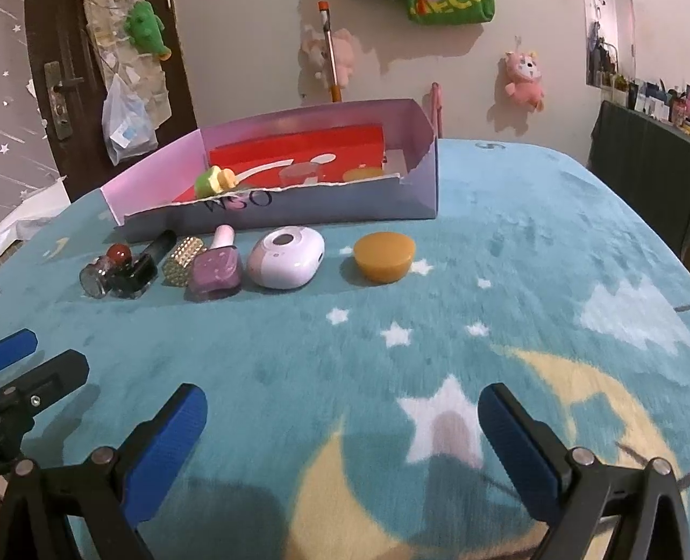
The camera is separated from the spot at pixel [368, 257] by 19 centimetres.
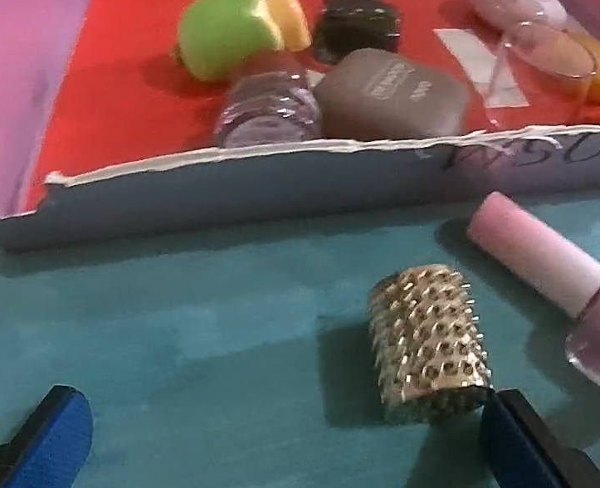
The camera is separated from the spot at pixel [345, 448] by 11 centimetres.
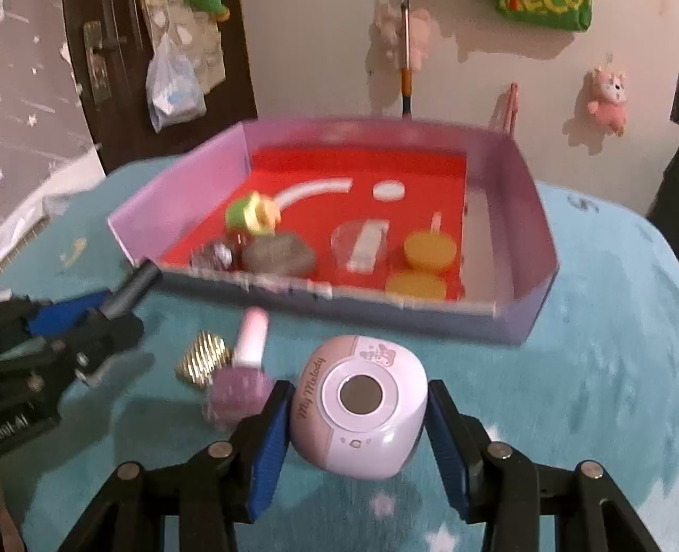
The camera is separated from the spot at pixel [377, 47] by 100 centimetres.
